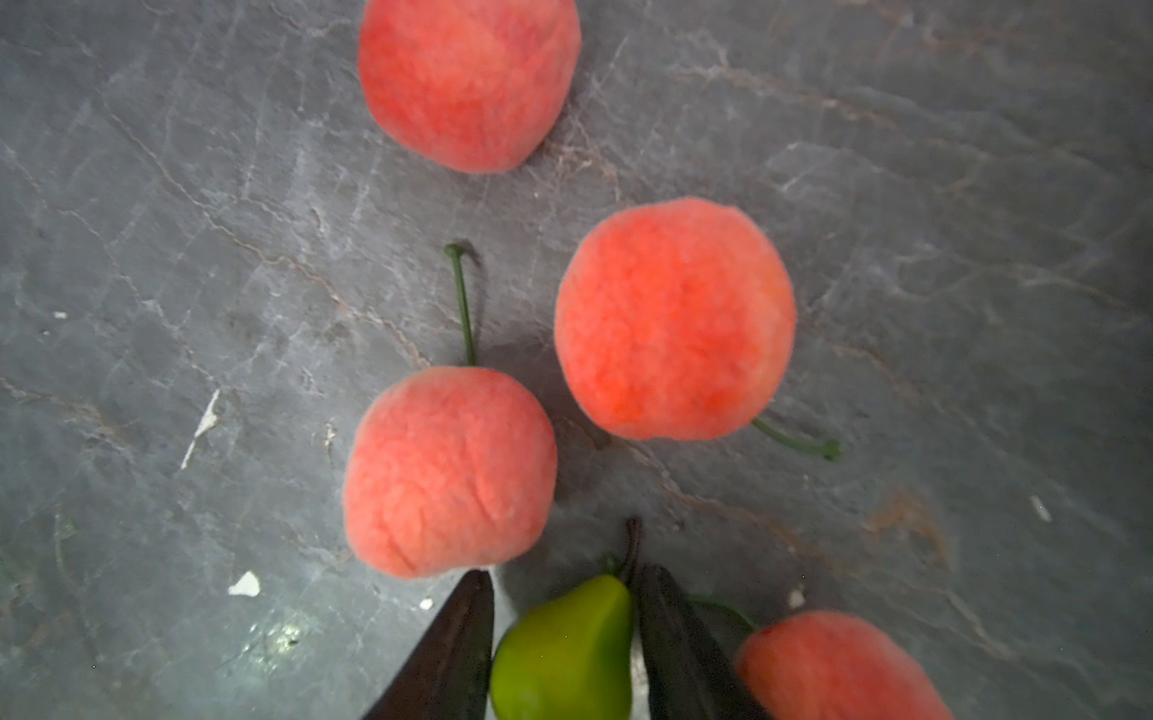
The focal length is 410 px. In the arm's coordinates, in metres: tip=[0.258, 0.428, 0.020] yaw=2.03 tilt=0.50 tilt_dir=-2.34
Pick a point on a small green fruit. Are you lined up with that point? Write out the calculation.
Small green fruit: pixel (561, 655)
Going straight down, the gripper lands at: (559, 588)
Gap right in the image ≈ 0.003 m
Gap up in the image ≈ -0.003 m
Image right, in the arm's axes = (cos(yaw), sin(yaw)) = (cos(2.03), sin(2.03)) = (-0.443, 0.896)
Image up, in the arm's axes = (-sin(yaw), cos(yaw)) = (-0.896, -0.443)
Move = gap right × image right + gap up × image up = 0.003 × (-0.443, 0.896) + (-0.003) × (-0.896, -0.443) = (0.001, 0.004) m
New position = tip + move = (0.258, 0.428) + (0.001, 0.004) = (0.259, 0.432) m
Length of the move = √(0.001² + 0.004²) = 0.004 m
Lined up (within 0.02 m)? 0.004 < 0.02, so yes
